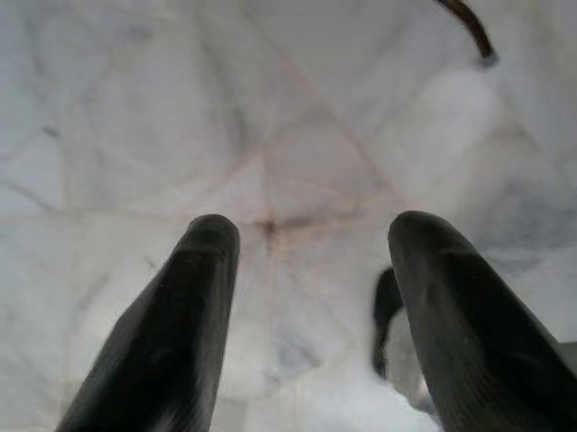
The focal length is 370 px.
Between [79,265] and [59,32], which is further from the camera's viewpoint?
[59,32]

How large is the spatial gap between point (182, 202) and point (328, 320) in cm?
32.4

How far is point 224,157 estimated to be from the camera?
660 millimetres

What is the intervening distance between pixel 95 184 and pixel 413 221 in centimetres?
68.9

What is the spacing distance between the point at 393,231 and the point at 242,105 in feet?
2.028

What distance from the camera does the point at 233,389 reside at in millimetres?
625

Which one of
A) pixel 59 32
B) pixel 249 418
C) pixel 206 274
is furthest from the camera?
pixel 59 32

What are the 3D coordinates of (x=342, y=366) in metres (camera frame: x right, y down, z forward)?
(0.090, 0.258, 0.632)

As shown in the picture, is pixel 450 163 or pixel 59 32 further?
pixel 59 32

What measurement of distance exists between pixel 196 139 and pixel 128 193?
0.498 ft

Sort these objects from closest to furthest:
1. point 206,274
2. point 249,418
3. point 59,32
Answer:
point 206,274, point 249,418, point 59,32

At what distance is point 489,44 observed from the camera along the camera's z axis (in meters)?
0.639

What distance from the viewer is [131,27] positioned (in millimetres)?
796

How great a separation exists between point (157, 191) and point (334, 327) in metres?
0.387

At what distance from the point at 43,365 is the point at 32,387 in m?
0.040

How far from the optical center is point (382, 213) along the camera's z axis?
652 millimetres

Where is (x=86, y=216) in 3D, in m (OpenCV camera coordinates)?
(-0.356, 0.003, 0.655)

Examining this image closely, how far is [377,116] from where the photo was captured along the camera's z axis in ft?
2.203

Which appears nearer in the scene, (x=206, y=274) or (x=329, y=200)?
(x=206, y=274)

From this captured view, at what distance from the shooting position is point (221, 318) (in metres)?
0.072

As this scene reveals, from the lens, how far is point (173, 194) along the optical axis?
652mm

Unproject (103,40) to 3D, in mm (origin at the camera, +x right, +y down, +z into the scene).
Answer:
(-401, -378, 806)

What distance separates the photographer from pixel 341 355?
24.93 inches
